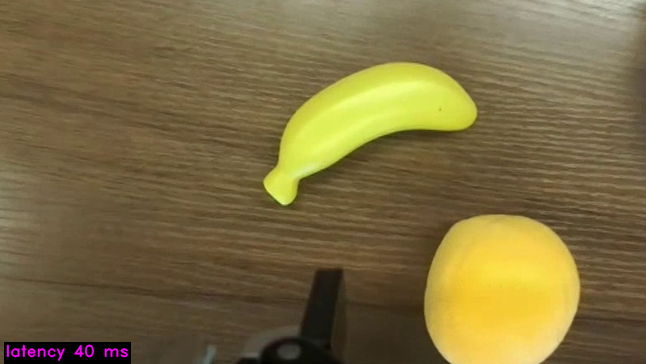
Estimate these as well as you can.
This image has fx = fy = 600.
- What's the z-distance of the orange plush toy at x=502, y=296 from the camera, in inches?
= 9.5
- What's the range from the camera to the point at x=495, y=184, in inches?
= 11.3
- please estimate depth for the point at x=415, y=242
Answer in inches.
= 11.6
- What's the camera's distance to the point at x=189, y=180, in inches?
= 12.1
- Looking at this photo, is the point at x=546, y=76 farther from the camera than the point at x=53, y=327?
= No.
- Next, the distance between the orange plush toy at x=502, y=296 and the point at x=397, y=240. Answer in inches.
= 2.7
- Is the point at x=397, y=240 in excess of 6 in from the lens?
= Yes.
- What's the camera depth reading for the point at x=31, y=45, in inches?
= 12.2
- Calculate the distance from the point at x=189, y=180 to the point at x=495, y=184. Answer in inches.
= 5.9
